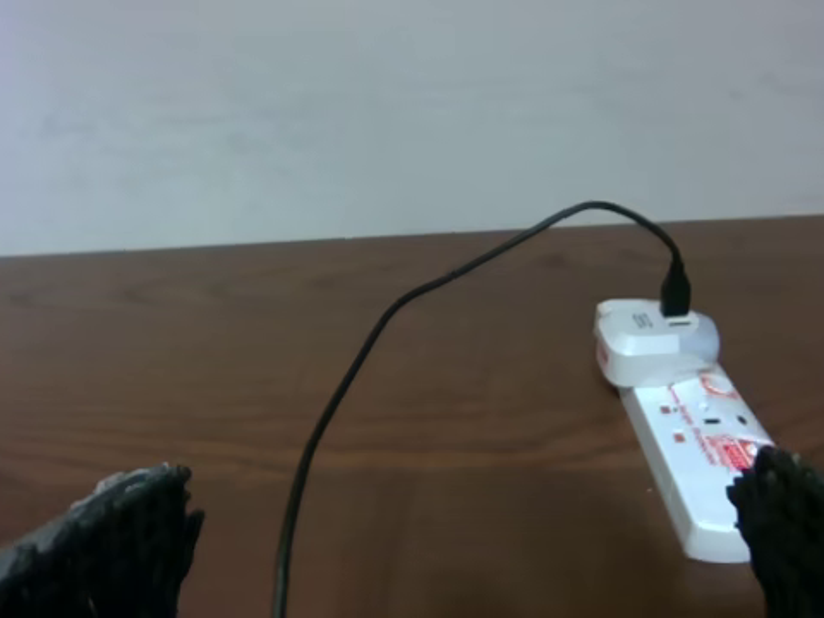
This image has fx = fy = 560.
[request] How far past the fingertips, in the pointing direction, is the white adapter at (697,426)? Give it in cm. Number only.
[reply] 18.2
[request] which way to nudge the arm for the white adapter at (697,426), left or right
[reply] right
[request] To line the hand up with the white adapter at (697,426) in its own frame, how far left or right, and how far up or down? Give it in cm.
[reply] 13.7 right; 11.8 down
